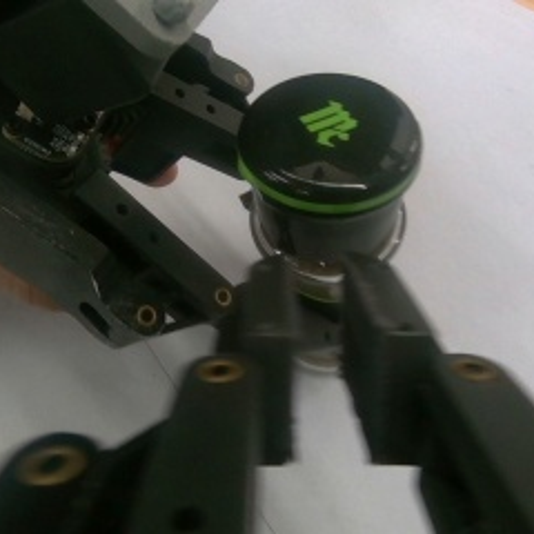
(1) width check, the glossy black cap @ (330, 132) vs 7.3 centimetres: is it wider
Write 1 for yes and 0 for no.
Solution: 0
(2) Give the depth of the glossy black cap @ (330, 132) relative to the camera. I need it in centimeters.
Solution: 10.7 centimetres
